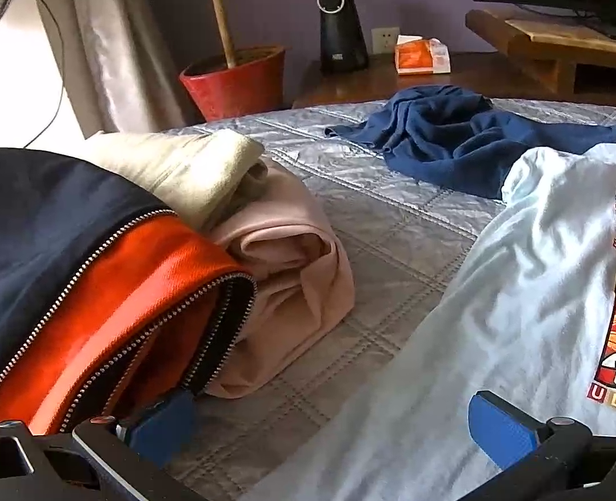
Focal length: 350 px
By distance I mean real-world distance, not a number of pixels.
The segment joining the point at x=319, y=178 and the point at x=505, y=347 has a length of 20 cm.
Between the point at x=169, y=428 and the point at x=319, y=178, the one that lies farther from the camera is the point at x=319, y=178.
The camera sees the point at x=206, y=104 at a depth of 82 cm.
